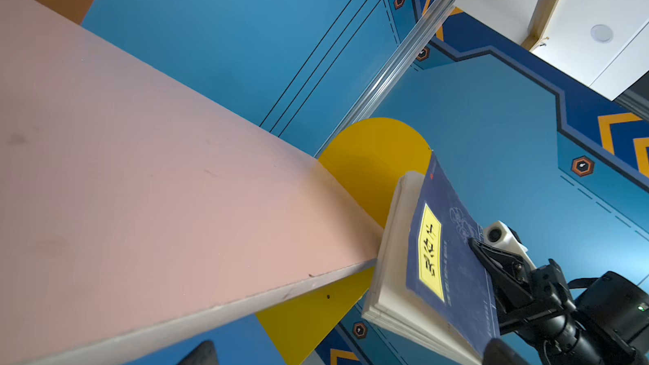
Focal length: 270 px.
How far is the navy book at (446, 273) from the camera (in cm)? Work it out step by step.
Physical size ≈ 16.0 cm
Opposite edges: (428, 167), (457, 331)
Size in the image = sqrt((457 - 428)^2 + (331 - 167)^2) = 167 px
Depth = focal length * physical size / size in the image = 270 * 16.0 / 167 = 25.9 cm
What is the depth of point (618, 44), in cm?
178.2
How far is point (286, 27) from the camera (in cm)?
50.5
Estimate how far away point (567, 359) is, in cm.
31.4
